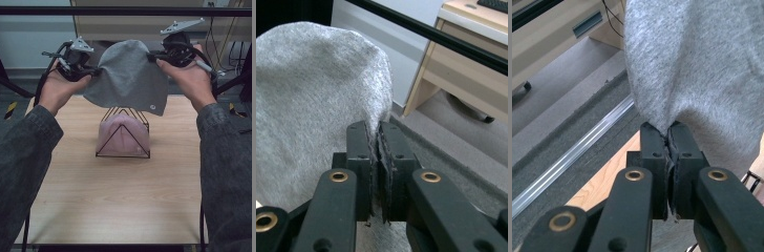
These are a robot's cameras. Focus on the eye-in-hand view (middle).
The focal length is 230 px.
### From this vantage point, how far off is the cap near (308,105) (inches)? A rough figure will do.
6 in

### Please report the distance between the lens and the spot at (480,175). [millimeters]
1378 mm

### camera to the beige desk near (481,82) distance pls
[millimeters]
1224 mm

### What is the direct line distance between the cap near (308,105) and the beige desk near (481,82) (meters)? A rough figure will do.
1.22 m

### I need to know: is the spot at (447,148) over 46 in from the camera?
yes

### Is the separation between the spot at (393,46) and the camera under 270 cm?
yes

